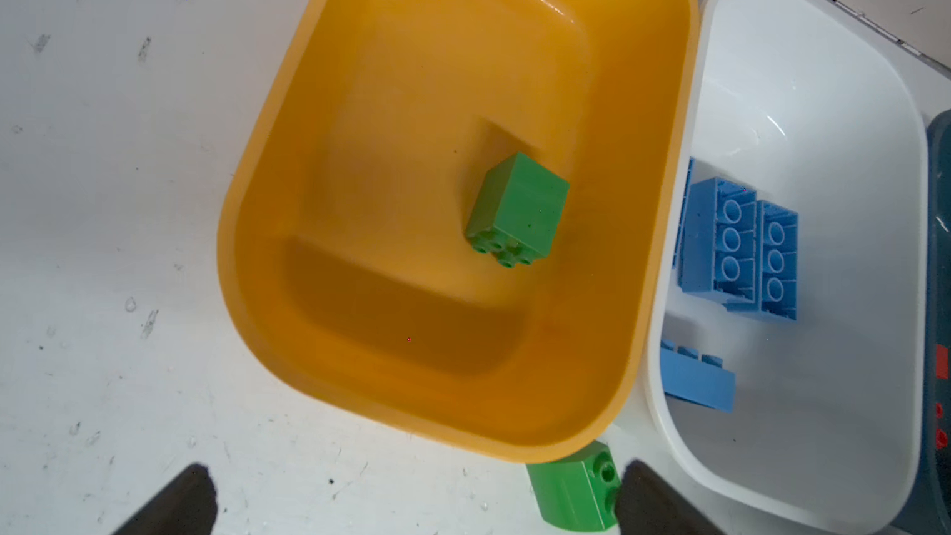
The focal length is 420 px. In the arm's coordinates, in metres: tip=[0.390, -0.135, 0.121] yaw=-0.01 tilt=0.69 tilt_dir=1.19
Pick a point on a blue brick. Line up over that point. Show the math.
Blue brick: pixel (718, 276)
Where the gripper would land: (370, 433)
Gap right in the picture ≈ 0.208 m
Gap up in the picture ≈ 0.055 m
Picture right, in the arm's axes = (cos(yaw), sin(yaw)) = (cos(-0.01), sin(-0.01)) = (1.000, -0.010)
Picture up, in the arm's axes = (-sin(yaw), cos(yaw)) = (0.010, 1.000)
Move = gap right × picture right + gap up × picture up = 0.208 × (1.000, -0.010) + 0.055 × (0.010, 1.000) = (0.209, 0.053) m
Goal = tip + move = (0.390, -0.135) + (0.209, 0.053) = (0.599, -0.082) m
Length of the move = √(0.209² + 0.053²) = 0.216 m
Lined up to begin with (within 0.02 m)? 0.216 ≥ 0.02, so no
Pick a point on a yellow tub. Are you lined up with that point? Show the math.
Yellow tub: pixel (497, 31)
Where the gripper would land: (370, 433)
Gap right in the picture ≈ 0.084 m
Gap up in the picture ≈ 0.187 m
Picture right, in the arm's axes = (cos(yaw), sin(yaw)) = (cos(-0.01), sin(-0.01)) = (1.000, -0.010)
Picture up, in the arm's axes = (-sin(yaw), cos(yaw)) = (0.010, 1.000)
Move = gap right × picture right + gap up × picture up = 0.084 × (1.000, -0.010) + 0.187 × (0.010, 1.000) = (0.086, 0.186) m
Goal = tip + move = (0.390, -0.135) + (0.086, 0.186) = (0.476, 0.051) m
Length of the move = √(0.086² + 0.186²) = 0.205 m
Lined up (within 0.02 m)? 0.205 ≥ 0.02, so no
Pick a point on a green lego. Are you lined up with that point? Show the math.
Green lego: pixel (522, 195)
Where the gripper would land: (370, 433)
Gap right in the picture ≈ 0.077 m
Gap up in the picture ≈ 0.087 m
Picture right, in the arm's axes = (cos(yaw), sin(yaw)) = (cos(-0.01), sin(-0.01)) = (1.000, -0.010)
Picture up, in the arm's axes = (-sin(yaw), cos(yaw)) = (0.010, 1.000)
Move = gap right × picture right + gap up × picture up = 0.077 × (1.000, -0.010) + 0.087 × (0.010, 1.000) = (0.078, 0.086) m
Goal = tip + move = (0.390, -0.135) + (0.078, 0.086) = (0.468, -0.049) m
Length of the move = √(0.078² + 0.086²) = 0.116 m
Lined up (within 0.02 m)? 0.116 ≥ 0.02, so no
